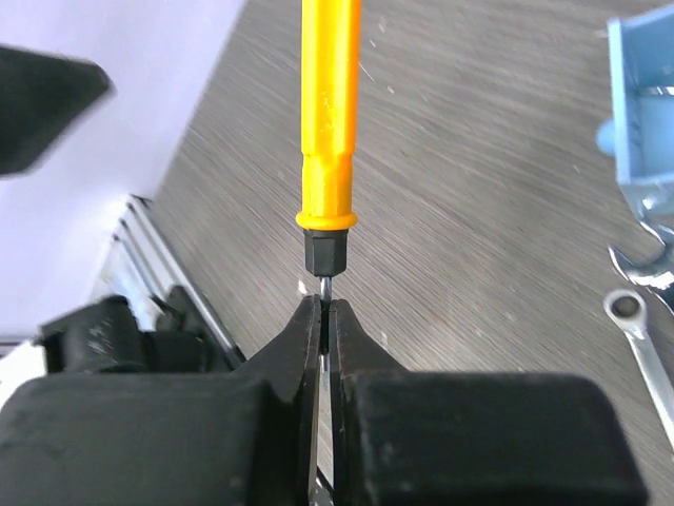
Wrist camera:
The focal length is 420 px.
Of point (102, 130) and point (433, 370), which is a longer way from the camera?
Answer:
point (102, 130)
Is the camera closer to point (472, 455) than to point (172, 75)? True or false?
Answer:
true
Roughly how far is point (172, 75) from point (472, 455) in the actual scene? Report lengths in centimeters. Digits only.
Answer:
63.6
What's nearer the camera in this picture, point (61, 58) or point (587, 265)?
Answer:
point (61, 58)
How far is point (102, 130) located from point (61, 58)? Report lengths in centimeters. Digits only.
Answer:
42.9
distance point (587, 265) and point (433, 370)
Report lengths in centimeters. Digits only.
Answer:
11.9
